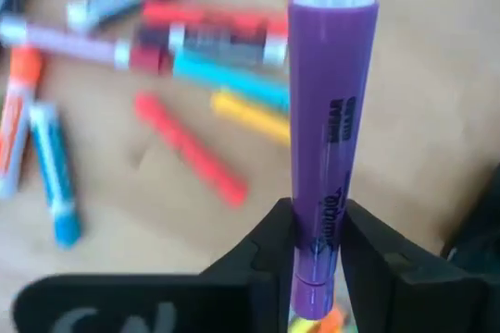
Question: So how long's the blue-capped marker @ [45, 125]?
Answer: 4.8 inches

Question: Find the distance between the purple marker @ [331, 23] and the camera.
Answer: 2.3 inches

